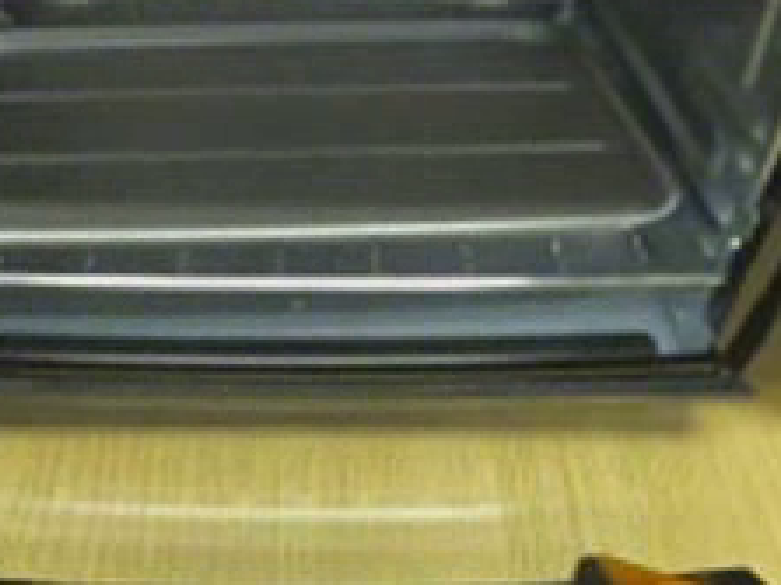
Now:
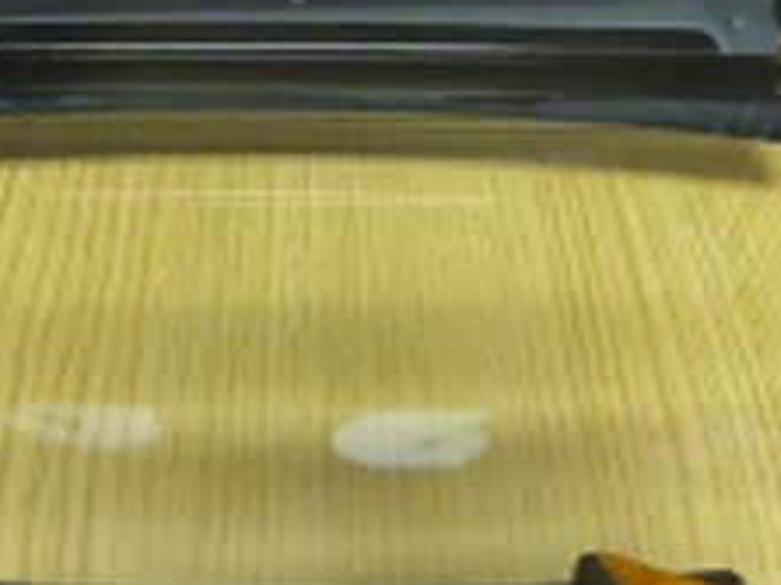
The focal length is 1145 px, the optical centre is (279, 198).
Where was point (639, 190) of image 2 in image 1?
[587, 454]
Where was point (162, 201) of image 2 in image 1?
[185, 471]
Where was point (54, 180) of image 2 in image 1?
[92, 449]
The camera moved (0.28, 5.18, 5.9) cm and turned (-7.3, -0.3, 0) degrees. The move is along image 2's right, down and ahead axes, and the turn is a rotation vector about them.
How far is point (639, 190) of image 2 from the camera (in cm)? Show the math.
Same point in image 1: (587, 454)
Lens distortion: too large to triangulate
Depth by eye ≈ 30.3 cm
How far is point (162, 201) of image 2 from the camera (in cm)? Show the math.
Same point in image 1: (185, 471)
Lens distortion: too large to triangulate
Depth by eye ≈ 29.7 cm
